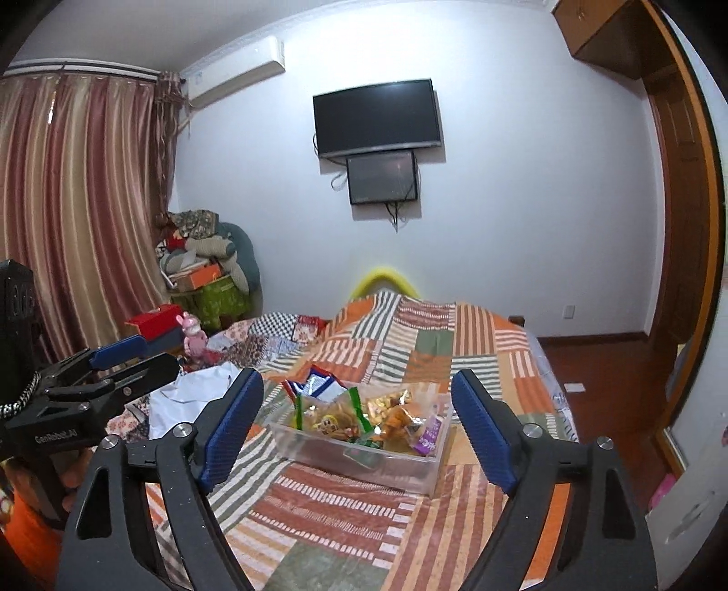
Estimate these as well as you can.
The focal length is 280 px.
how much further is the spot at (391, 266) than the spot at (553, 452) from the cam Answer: approx. 1.65 m
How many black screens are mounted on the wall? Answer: There are two black screens on the wall.
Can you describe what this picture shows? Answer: A robot gripper reaches over a bed with a patchwork cover toward a clear bin of packaged snacks, in a bedroom with striped curtains and screens on the wall.
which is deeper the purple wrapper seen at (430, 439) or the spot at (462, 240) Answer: the spot at (462, 240)
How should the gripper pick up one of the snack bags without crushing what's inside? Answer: Pinch it gently by a sealed edge and lift it slowly.
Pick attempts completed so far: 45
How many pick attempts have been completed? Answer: 45 pick attempts
